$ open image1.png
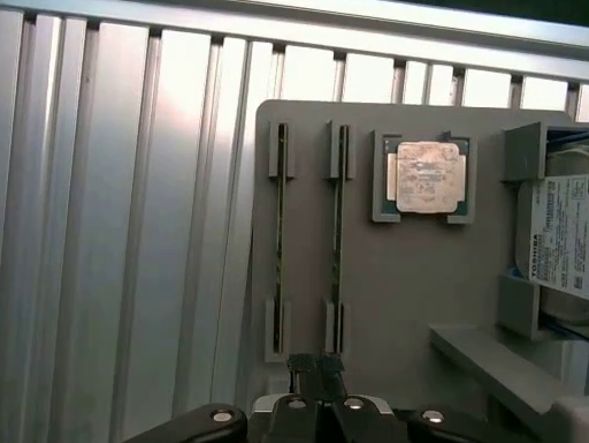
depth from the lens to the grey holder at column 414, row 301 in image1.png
29.4 centimetres
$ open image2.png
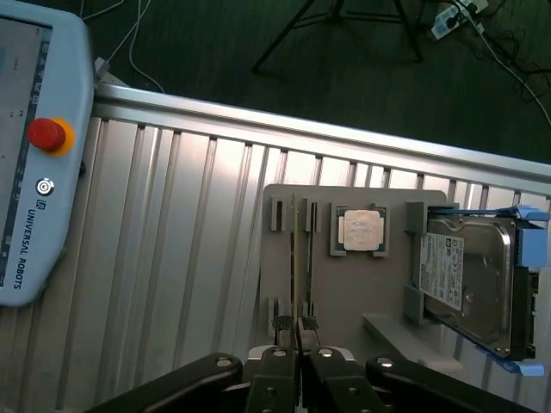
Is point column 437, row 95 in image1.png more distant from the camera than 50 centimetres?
no
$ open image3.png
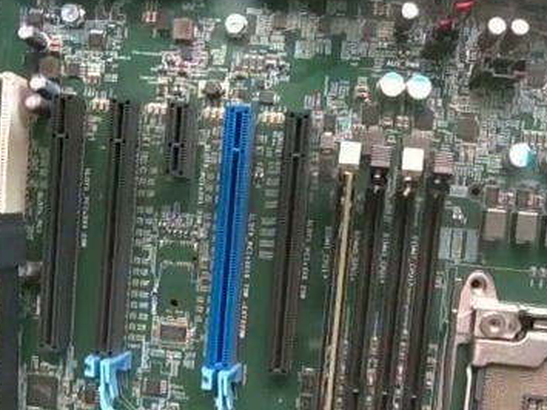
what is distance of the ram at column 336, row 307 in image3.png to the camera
20.6 centimetres
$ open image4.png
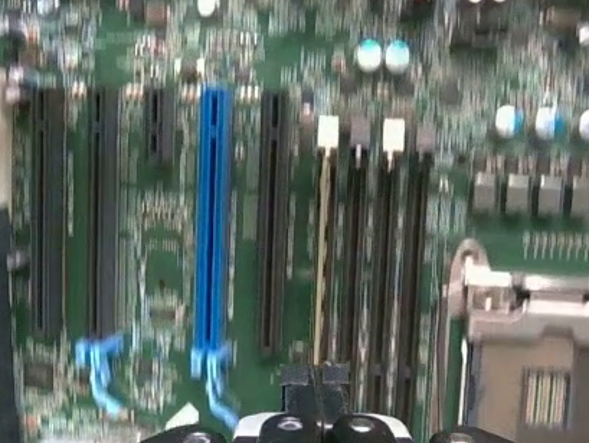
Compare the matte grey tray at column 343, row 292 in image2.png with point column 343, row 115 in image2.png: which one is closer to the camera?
the matte grey tray at column 343, row 292 in image2.png
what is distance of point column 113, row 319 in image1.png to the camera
29.0 centimetres
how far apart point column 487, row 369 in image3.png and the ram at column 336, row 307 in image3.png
5.7 centimetres
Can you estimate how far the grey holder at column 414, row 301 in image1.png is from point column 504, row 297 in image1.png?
5.7 centimetres
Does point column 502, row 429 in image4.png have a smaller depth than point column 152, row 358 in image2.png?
yes
